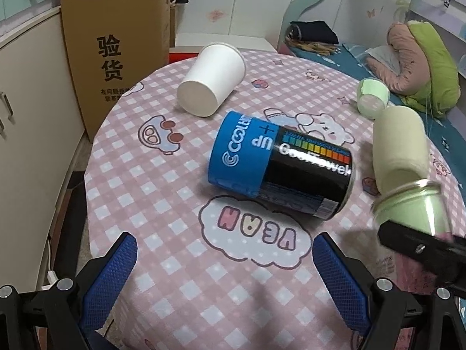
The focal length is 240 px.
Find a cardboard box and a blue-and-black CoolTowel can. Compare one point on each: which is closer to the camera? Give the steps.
Cardboard box: at (115, 47), depth ≈ 82.3 cm
Blue-and-black CoolTowel can: at (283, 167), depth ≈ 16.6 cm
Compare the depths: 16.6 < 82.3
Answer: blue-and-black CoolTowel can
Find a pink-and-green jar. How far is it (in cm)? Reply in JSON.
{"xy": [414, 206], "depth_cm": 12.0}
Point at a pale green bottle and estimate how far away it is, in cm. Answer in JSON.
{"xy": [398, 149], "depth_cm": 19.7}
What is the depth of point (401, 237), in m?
0.111
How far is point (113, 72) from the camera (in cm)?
90.8
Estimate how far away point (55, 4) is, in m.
0.688
